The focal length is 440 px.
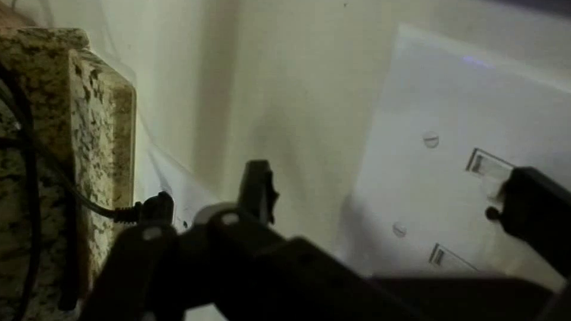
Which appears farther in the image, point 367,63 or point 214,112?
point 214,112

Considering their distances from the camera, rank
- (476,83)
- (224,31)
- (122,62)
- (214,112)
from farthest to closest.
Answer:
1. (122,62)
2. (214,112)
3. (224,31)
4. (476,83)

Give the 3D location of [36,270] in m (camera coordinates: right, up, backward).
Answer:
(-0.270, -0.120, -0.497)

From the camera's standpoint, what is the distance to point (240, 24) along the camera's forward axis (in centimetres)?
25.7

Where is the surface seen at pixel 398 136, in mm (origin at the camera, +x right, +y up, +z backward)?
(49, 10, -185)

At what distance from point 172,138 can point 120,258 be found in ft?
0.82

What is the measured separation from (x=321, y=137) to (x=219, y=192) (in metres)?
0.11

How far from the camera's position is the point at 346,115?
206mm

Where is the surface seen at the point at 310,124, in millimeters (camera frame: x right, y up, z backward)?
(13, 19, -226)

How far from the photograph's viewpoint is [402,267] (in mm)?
195

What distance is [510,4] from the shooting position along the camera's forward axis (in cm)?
14.3

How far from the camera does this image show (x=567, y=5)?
0.429 ft

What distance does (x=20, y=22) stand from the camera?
0.59 m

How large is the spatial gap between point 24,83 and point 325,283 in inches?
17.01

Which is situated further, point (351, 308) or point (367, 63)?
point (367, 63)

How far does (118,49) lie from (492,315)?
388 millimetres

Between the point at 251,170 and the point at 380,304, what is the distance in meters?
0.08

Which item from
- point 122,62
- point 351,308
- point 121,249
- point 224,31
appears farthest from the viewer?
point 122,62

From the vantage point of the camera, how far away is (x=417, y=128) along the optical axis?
6.99 inches

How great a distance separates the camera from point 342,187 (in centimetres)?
21.6

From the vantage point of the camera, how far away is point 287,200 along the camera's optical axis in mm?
251

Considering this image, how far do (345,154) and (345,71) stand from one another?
1.57 inches

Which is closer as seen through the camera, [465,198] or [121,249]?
[121,249]
